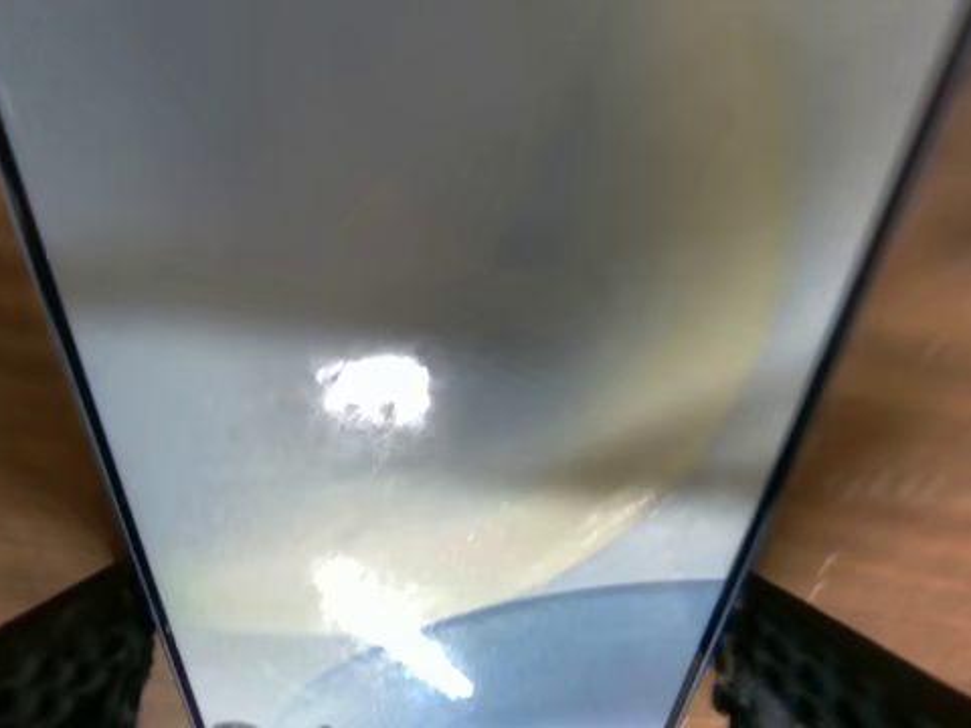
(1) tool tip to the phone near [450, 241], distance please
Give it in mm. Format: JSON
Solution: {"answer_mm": 56}
